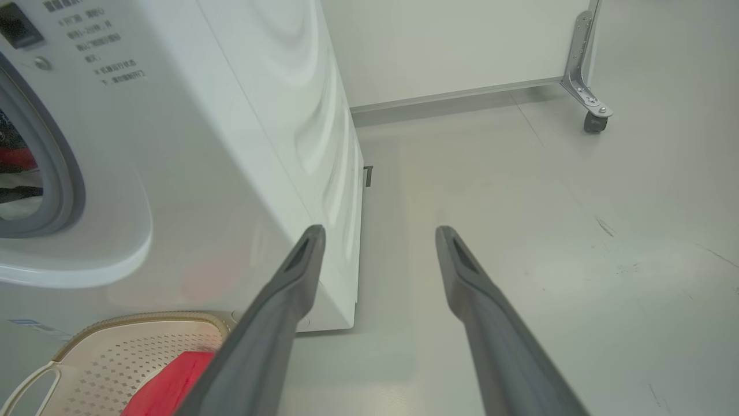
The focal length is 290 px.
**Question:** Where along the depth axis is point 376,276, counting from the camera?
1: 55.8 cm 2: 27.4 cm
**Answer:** 1

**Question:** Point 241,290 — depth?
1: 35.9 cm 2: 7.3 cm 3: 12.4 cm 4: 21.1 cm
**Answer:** 1

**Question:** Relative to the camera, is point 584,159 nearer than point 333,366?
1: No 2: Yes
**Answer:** 1

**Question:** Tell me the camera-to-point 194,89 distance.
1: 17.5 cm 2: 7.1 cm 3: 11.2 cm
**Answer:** 1

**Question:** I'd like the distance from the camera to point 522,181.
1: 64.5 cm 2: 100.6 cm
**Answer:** 1

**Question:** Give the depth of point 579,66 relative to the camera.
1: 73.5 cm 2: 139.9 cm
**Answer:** 1

